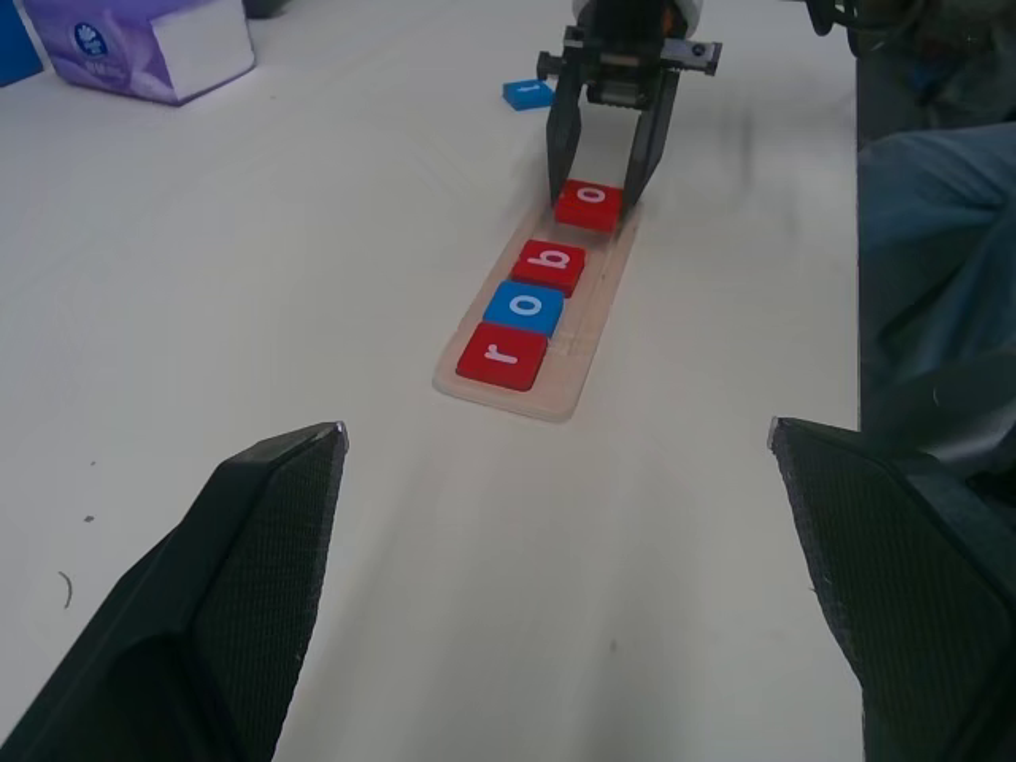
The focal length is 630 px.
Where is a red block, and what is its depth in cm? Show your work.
Location: (502, 356)
Endpoints: (466, 347), (540, 365)
Span in pixels = sqrt((540 - 466)^2 + (365 - 347)^2) = 76 px
Real span ≈ 2.9 cm
Distance from the camera = focal length * real span / span in pixels = 630 * 2.9 / 76 = 24.0 cm
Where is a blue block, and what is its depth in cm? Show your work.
Location: (519, 305)
Endpoints: (492, 298), (559, 315)
Span in pixels = sqrt((559 - 492)^2 + (315 - 298)^2) = 69 px
Real span ≈ 2.8 cm
Distance from the camera = focal length * real span / span in pixels = 630 * 2.8 / 69 = 25.6 cm
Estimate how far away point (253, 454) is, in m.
0.082
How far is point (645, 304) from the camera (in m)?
0.263
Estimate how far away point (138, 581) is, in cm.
6.2
